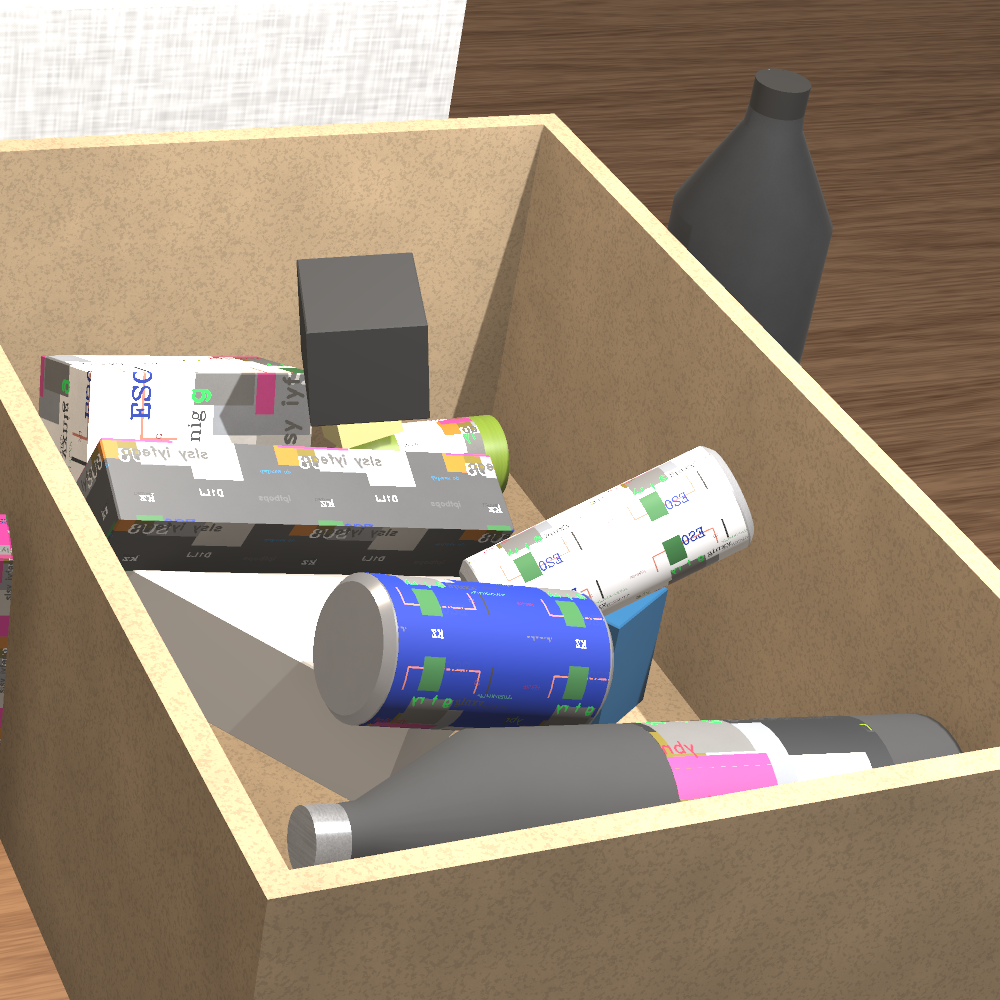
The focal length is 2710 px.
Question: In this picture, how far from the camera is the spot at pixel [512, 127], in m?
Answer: 1.55 m

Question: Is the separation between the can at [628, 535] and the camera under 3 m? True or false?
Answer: True

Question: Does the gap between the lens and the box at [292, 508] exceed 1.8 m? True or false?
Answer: False

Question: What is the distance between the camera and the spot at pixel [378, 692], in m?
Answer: 1.14 m

